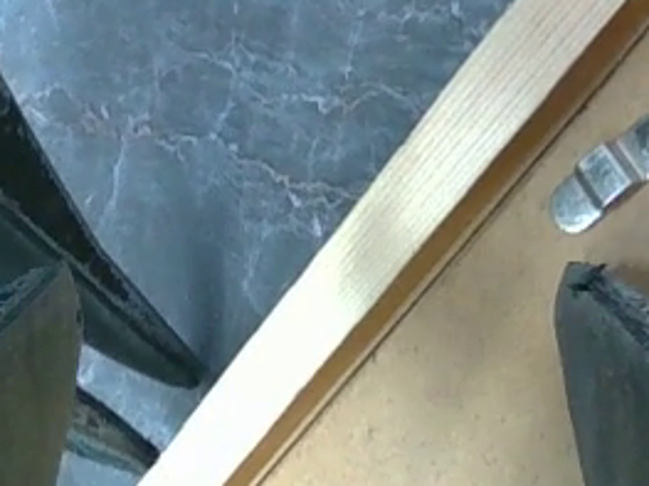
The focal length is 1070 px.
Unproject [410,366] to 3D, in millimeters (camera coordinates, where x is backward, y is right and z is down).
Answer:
(-176, 14, 20)

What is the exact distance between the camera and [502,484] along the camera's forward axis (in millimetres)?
163

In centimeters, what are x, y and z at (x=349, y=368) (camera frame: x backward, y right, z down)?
(-18.4, 0.4, 2.1)

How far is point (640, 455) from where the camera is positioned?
0.370ft

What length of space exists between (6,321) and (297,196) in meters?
0.10

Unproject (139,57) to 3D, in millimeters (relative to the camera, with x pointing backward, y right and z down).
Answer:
(-251, -44, -44)

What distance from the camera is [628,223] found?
151 mm

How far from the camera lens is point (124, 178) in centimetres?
25.2

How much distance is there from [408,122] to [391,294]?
36mm

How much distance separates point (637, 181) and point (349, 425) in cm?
6.6

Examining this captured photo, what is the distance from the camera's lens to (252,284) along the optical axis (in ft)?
0.72

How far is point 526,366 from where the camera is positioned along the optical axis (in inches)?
6.34

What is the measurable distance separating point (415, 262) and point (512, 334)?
0.062ft

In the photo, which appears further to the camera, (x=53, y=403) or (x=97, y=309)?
(x=97, y=309)

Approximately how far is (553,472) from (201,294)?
0.10 meters

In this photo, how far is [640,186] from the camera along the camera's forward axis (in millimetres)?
150

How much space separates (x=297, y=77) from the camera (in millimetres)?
214

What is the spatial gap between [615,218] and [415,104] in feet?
0.17

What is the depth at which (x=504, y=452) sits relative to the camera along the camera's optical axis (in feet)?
0.54
